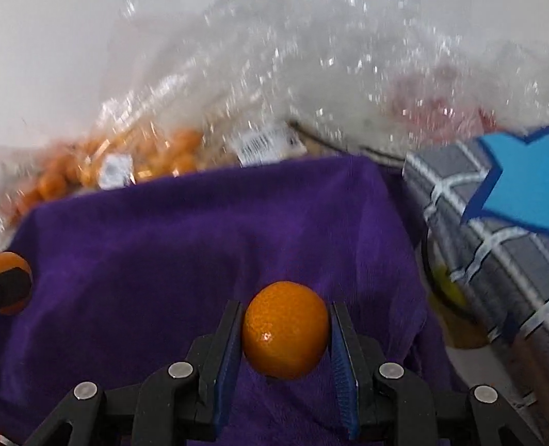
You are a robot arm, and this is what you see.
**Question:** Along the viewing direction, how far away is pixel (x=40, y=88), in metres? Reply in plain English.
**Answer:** The range from the camera to pixel (x=40, y=88) is 0.335 m.

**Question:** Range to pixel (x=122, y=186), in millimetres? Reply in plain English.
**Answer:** Pixel (x=122, y=186) has a depth from the camera of 249 mm.

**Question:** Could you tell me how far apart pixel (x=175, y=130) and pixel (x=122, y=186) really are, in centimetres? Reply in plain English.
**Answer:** Measured in 3D, the distance from pixel (x=175, y=130) to pixel (x=122, y=186) is 8.4 cm.

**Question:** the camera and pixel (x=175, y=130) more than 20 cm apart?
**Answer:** Yes.

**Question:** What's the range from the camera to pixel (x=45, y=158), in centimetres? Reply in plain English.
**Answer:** Relative to the camera, pixel (x=45, y=158) sits at a depth of 32.2 cm.

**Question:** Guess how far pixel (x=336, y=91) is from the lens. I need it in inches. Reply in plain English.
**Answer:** In camera coordinates, pixel (x=336, y=91) has a depth of 10.6 in.

